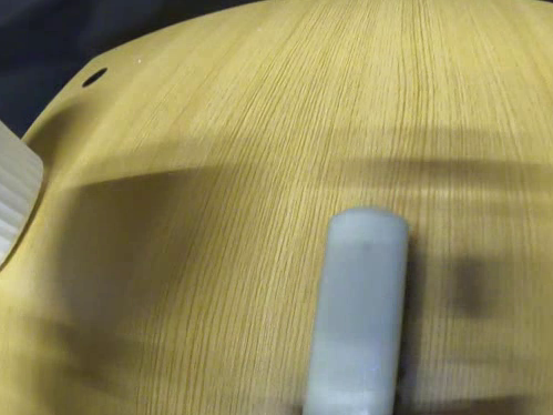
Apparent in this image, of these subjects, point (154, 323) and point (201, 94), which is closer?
point (154, 323)

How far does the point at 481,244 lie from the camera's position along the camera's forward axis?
16.0 centimetres

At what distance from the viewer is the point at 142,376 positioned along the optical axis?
18.4cm

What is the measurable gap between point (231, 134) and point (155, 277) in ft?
0.408

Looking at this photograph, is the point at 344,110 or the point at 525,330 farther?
the point at 344,110

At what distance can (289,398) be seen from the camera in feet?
0.494

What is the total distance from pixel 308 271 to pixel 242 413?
93mm

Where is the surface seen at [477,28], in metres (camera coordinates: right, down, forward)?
(0.175, -0.218, 0.272)

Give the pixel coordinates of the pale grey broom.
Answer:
(351,393)

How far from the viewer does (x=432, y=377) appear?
13.4 cm

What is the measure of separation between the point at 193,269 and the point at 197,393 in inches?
3.21

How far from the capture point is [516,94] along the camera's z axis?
20.6cm

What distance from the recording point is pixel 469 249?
0.161 metres

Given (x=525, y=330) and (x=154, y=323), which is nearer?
(x=525, y=330)

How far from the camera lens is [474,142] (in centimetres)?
19.2

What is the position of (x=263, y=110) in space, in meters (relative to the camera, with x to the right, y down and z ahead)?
(-0.013, -0.084, 0.264)

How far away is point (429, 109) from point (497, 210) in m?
0.094

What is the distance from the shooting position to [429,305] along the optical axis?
6.05 inches
